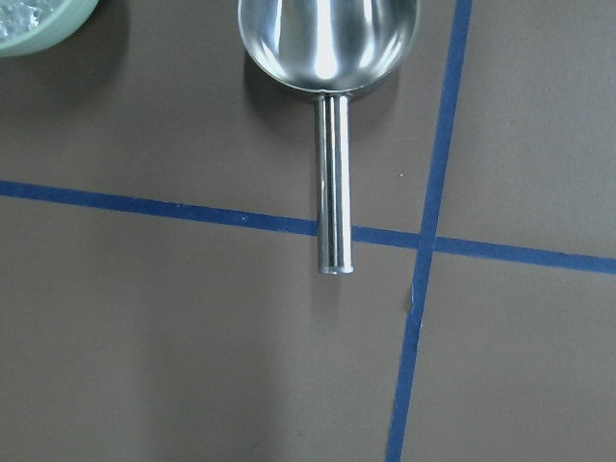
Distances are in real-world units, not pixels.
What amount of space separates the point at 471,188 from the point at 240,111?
0.503 feet

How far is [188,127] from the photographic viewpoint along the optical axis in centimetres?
28.2

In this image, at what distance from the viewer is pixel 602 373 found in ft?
0.944

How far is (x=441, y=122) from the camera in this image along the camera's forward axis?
278 mm

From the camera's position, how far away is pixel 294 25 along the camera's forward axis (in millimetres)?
253

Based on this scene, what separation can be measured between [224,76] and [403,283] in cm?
17.3

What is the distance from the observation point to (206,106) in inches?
11.04

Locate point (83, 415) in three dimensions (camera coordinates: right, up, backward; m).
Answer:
(-0.151, -0.124, -0.296)

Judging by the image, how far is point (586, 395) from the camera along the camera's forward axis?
0.948 feet

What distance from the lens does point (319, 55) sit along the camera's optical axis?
25.4 centimetres

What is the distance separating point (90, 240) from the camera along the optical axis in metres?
0.288

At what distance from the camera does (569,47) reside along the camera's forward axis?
27.4 centimetres

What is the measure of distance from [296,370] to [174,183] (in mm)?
145

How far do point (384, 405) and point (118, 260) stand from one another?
197 mm

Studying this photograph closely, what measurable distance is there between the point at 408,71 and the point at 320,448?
0.250m

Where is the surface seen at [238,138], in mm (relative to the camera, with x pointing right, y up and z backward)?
(-45, 58, -282)

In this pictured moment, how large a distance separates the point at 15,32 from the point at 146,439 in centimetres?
25.8

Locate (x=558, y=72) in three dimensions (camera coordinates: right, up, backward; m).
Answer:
(0.154, 0.097, -0.275)
